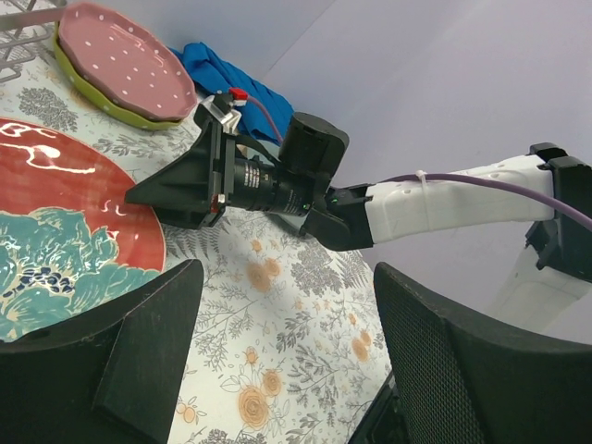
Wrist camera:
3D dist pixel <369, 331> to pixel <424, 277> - 22 cm
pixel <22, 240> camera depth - 29 cm
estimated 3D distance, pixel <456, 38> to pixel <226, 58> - 49 cm
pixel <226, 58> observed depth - 82 cm
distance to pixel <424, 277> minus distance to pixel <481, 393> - 72 cm
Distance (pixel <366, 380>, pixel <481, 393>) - 53 cm
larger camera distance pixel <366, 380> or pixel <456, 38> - Pixel <456, 38>
